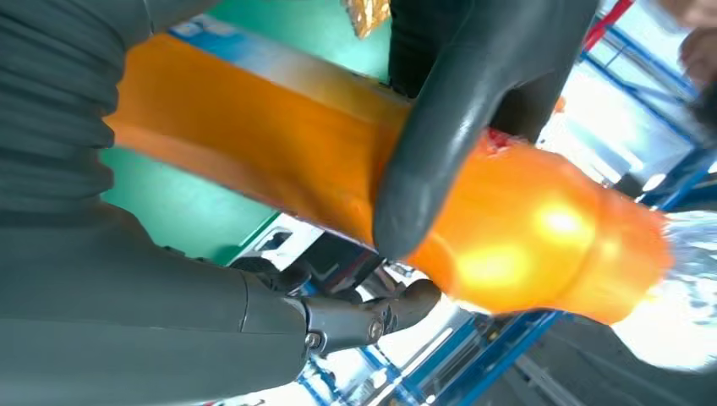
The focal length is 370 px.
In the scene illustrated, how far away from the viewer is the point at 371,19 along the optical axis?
1.622 ft

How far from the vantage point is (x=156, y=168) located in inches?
17.28

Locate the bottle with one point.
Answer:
(524, 245)

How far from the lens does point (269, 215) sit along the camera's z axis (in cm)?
83.9

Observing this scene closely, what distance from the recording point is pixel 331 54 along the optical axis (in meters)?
0.527
